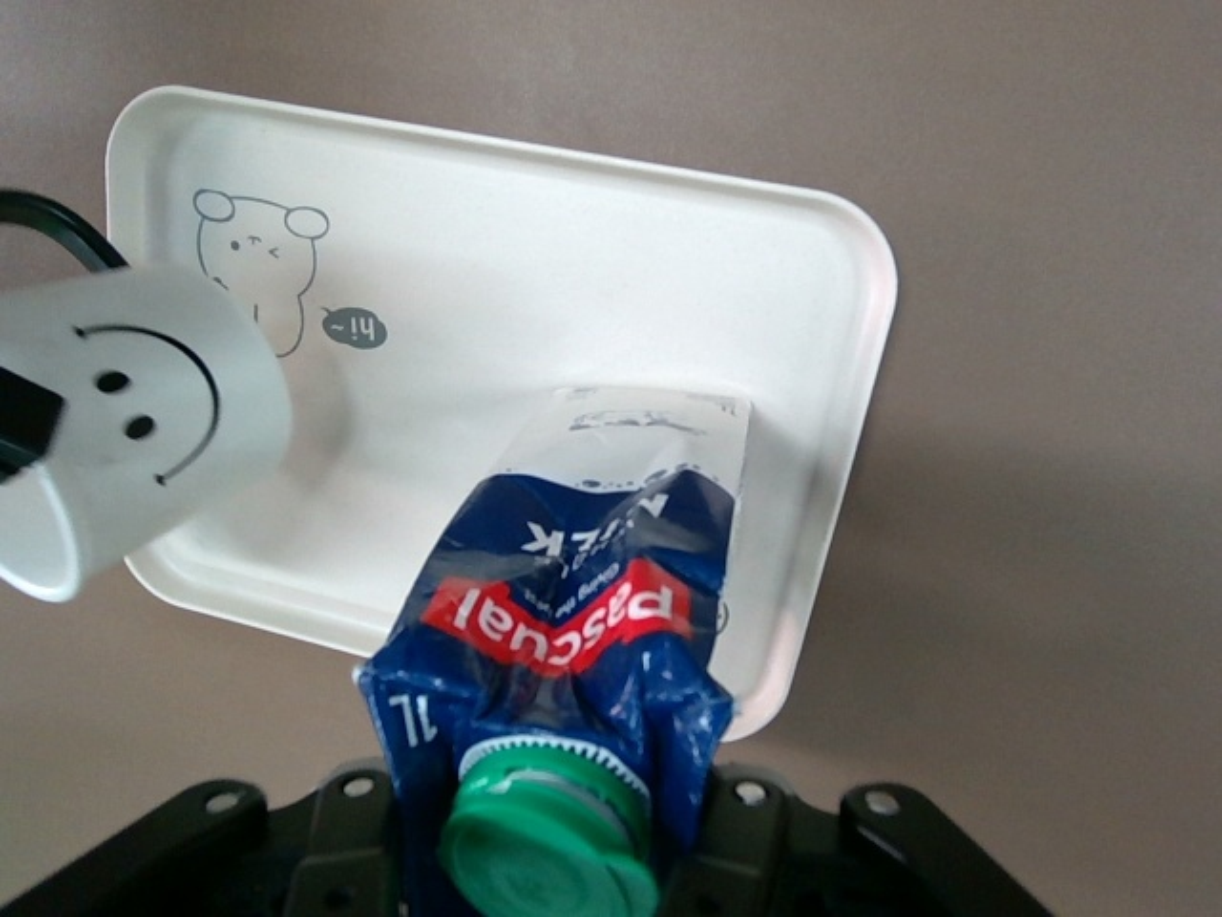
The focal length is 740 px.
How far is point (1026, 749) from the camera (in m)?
0.293
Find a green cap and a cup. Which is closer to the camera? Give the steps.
Green cap: pixel (556, 837), depth ~ 10.4 cm
Cup: pixel (125, 409), depth ~ 22.0 cm
Comparison: 10.4 < 22.0
Answer: green cap
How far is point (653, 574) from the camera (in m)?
0.132
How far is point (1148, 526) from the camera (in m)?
0.264
